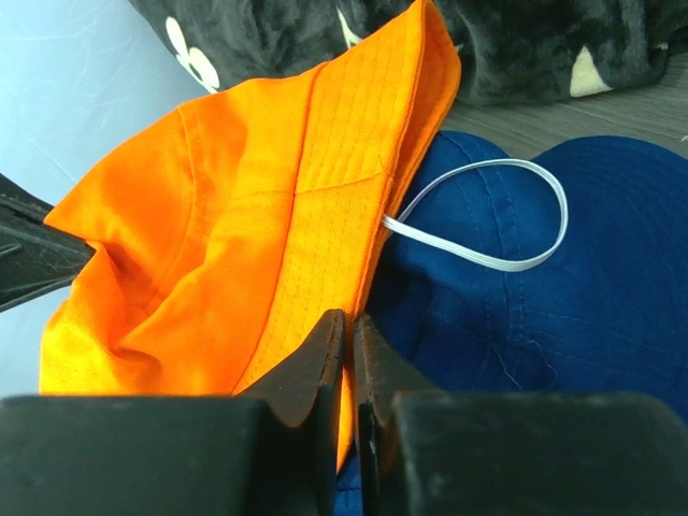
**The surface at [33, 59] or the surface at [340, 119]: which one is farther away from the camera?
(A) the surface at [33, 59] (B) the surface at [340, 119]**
A

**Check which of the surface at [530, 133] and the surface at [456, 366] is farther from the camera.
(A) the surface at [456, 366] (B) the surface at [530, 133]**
B

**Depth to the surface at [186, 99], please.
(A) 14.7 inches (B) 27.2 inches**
B

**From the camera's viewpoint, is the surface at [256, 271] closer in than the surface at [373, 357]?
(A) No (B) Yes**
A

